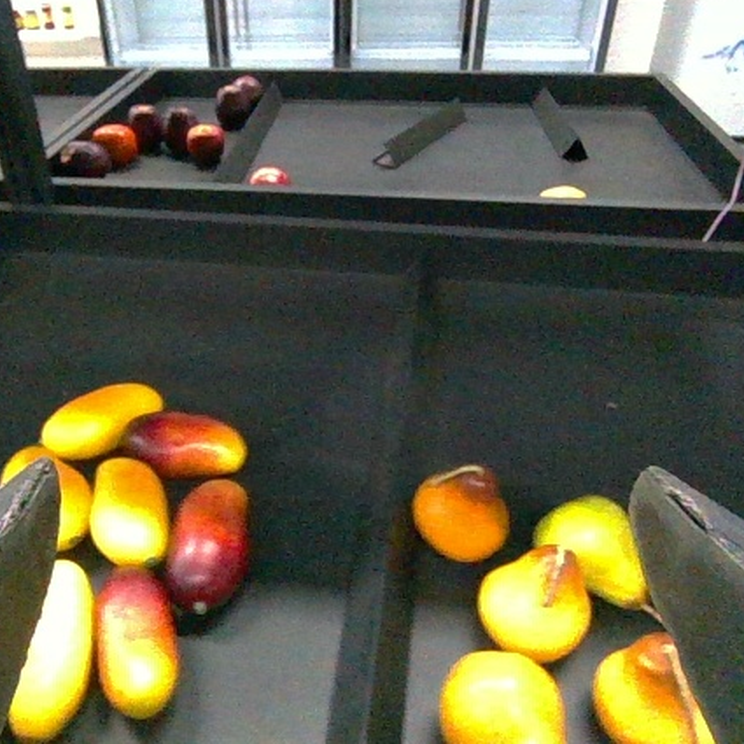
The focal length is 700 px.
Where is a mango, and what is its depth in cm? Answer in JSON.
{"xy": [86, 428], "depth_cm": 66.7}
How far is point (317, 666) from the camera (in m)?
0.500
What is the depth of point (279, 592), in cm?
55.3
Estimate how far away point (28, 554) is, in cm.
8.8
